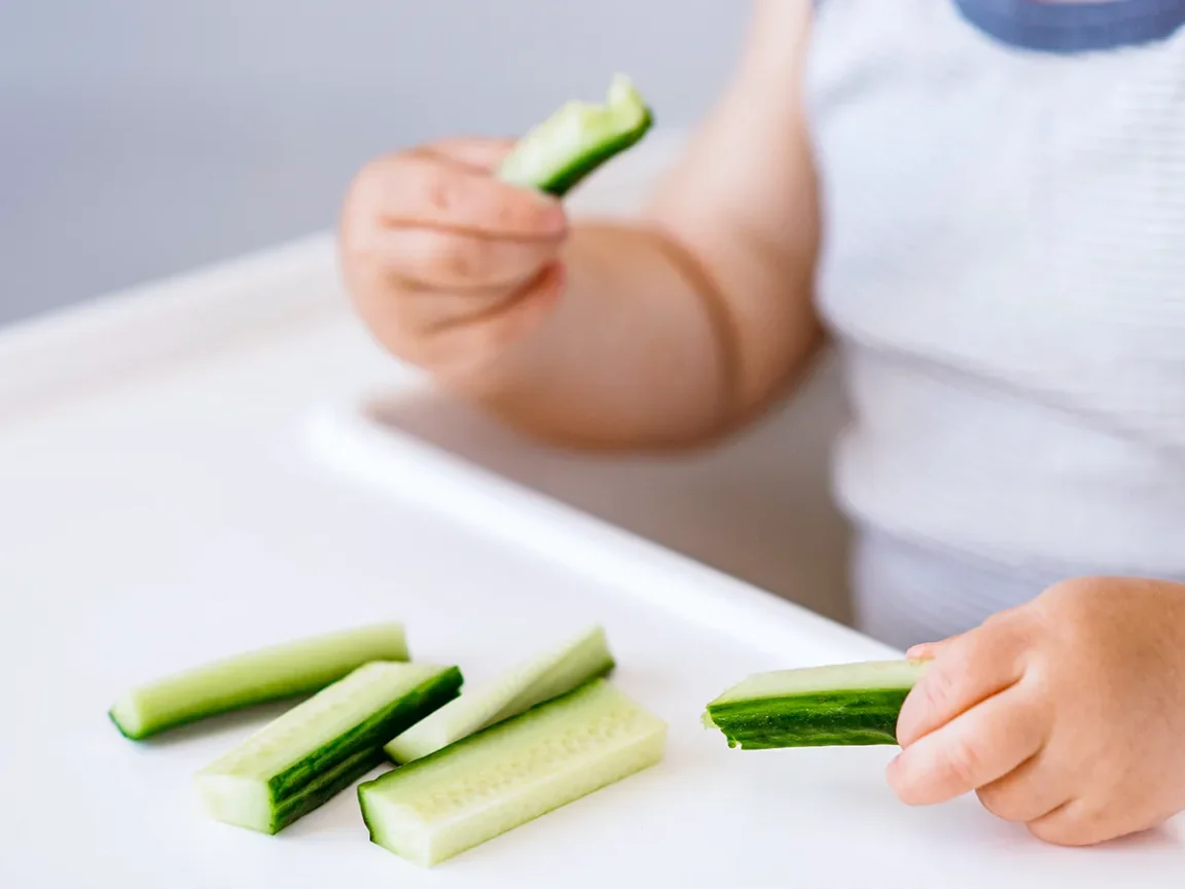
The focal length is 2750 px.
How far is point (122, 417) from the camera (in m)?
0.69
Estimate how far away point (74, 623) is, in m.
0.58
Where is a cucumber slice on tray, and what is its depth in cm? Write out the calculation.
Location: (509, 774)
Edges: (370, 830), (654, 717)
Size in pixels = sqrt((654 - 370)**2 + (830 - 717)**2) = 306 px
Physical size ~ 5.7 cm
Depth = focal length * physical size / size in pixels = 2750 * 5.7 / 306 = 51.2 cm
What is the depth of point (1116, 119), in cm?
67.8
